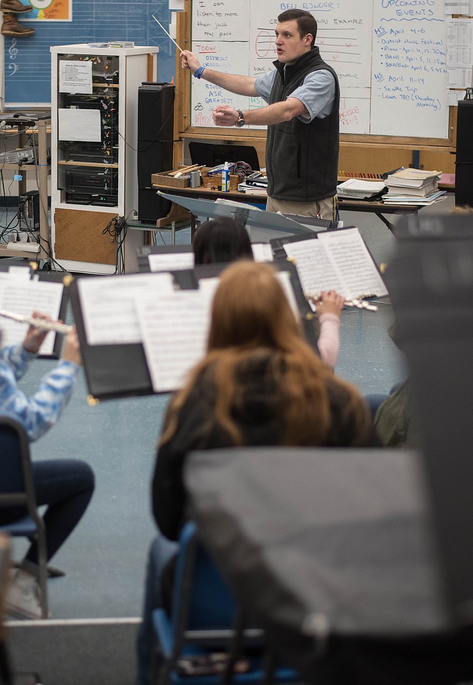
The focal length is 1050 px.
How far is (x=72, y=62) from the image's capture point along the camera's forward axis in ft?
23.3

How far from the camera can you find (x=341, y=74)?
680 cm

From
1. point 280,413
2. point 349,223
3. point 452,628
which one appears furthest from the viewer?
point 349,223

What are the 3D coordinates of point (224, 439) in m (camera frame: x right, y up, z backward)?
(-0.03, -0.20, -2.20)

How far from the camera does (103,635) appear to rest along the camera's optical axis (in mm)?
3050

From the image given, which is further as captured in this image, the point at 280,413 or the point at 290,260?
the point at 290,260

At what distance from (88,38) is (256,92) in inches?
143

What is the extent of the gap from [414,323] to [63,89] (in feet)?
20.2

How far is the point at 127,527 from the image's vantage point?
3813mm

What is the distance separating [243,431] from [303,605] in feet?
2.79

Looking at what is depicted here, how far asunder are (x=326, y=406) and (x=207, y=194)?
437cm

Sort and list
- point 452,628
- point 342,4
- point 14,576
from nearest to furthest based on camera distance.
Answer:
1. point 452,628
2. point 14,576
3. point 342,4

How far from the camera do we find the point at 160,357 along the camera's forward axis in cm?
286

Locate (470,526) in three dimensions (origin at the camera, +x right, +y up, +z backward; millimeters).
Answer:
(296, -233, -1363)

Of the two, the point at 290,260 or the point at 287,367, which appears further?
the point at 290,260

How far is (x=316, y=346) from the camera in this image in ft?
10.5

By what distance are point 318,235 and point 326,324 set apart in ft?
1.81

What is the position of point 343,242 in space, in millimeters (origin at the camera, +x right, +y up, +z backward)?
(382, 359, -3761)

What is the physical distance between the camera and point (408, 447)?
305 centimetres

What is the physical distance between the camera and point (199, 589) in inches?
85.8

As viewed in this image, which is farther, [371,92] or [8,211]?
[8,211]

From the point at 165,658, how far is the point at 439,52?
5.05m

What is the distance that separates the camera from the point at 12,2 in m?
8.96
